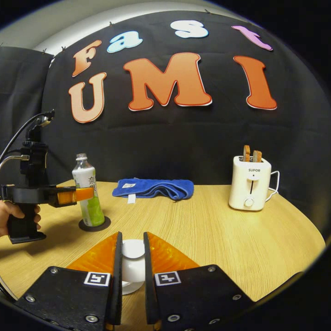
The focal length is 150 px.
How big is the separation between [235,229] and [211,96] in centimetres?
50.3

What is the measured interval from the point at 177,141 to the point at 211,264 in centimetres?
50.2

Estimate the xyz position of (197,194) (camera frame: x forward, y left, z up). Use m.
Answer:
(0.547, -0.127, -0.124)

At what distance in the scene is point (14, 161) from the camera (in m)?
0.513

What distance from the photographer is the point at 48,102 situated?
708 mm

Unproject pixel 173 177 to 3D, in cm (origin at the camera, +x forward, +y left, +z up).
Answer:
(64.5, -3.9, -6.0)

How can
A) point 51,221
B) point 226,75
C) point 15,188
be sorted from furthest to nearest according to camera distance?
point 226,75
point 51,221
point 15,188

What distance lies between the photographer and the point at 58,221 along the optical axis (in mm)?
318

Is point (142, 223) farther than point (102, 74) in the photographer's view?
No

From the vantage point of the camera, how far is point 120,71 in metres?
0.541

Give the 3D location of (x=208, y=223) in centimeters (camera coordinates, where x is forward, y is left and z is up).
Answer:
(33.9, -11.8, -16.4)

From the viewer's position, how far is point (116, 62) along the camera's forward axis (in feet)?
1.749

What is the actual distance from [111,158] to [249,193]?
61.3 cm

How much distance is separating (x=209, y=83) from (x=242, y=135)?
26.0cm

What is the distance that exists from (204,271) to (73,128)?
0.875 metres

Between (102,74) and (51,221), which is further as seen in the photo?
(102,74)

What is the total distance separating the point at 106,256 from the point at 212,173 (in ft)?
1.867

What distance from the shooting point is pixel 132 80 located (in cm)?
54.7

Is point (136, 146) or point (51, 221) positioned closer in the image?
point (51, 221)

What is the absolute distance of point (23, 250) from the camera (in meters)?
0.150

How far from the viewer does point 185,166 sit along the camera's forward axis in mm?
616

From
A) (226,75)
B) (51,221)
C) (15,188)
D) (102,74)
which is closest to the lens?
(15,188)

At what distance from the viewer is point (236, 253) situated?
0.681ft
